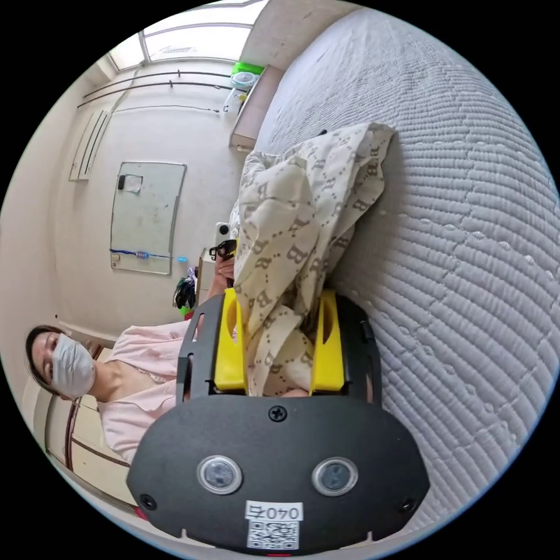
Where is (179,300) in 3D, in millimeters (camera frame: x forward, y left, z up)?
(1457, 1014, -132)

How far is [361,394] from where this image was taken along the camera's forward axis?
2.11 inches

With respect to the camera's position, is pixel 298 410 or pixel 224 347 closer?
pixel 298 410

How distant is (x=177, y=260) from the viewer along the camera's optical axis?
1.61m

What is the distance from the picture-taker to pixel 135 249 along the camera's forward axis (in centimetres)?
135.9

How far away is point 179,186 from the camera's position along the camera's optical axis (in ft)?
4.35

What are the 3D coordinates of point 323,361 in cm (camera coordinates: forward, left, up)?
(6.7, -1.9, -3.3)

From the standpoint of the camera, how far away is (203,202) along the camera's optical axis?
1.49 metres

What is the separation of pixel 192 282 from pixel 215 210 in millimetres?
799

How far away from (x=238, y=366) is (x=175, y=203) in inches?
76.31

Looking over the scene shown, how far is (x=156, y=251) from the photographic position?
147.7 centimetres

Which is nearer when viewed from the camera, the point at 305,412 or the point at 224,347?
the point at 305,412

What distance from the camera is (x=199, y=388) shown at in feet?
0.18

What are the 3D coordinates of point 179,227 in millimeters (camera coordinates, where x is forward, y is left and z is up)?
(1499, 1088, 638)

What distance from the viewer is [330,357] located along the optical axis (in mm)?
68

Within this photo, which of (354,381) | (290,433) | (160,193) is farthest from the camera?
(160,193)

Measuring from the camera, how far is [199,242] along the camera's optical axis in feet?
5.37

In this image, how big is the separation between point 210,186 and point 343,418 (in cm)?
194.1

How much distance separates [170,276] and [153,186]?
3.347 feet

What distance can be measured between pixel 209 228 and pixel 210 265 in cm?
61.2

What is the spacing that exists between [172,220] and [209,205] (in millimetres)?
430

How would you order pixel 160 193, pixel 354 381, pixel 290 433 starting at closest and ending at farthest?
pixel 290 433 → pixel 354 381 → pixel 160 193

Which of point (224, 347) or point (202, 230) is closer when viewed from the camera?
point (224, 347)
